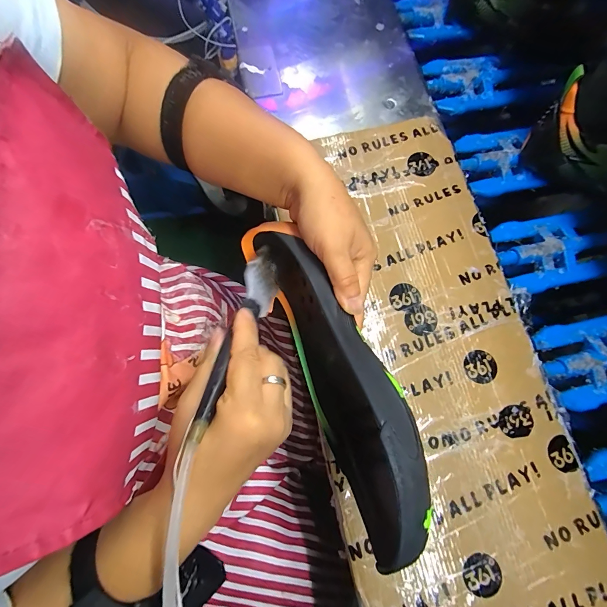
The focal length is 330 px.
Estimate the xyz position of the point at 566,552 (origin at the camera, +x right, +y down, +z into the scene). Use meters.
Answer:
(0.237, 0.225, 0.293)

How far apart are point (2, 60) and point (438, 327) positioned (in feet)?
1.222

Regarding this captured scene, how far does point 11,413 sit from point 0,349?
0.101ft

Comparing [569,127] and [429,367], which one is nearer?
[429,367]

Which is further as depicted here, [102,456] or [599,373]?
[599,373]

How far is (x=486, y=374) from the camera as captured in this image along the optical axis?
33.6 cm

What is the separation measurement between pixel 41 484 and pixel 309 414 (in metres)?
0.380

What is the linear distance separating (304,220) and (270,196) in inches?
1.99

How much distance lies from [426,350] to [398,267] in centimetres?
9.7

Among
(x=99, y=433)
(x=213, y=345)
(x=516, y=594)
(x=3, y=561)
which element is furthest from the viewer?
(x=516, y=594)

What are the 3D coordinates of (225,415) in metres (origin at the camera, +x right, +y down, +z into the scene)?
(-0.044, 0.063, 0.185)

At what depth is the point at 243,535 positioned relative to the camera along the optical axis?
395 mm

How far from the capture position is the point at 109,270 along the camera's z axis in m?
0.195

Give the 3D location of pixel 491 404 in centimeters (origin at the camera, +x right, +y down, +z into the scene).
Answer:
(19.0, 10.2, 32.8)

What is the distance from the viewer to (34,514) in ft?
0.520

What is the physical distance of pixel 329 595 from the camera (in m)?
0.448

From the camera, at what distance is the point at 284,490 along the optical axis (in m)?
0.475

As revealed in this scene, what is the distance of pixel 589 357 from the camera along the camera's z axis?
375 mm

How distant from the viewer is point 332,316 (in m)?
0.239

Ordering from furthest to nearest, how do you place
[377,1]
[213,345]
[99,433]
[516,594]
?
[377,1]
[516,594]
[213,345]
[99,433]

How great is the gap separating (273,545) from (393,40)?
28.01 inches

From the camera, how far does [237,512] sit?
0.382 metres

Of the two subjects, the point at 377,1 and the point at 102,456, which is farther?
the point at 377,1
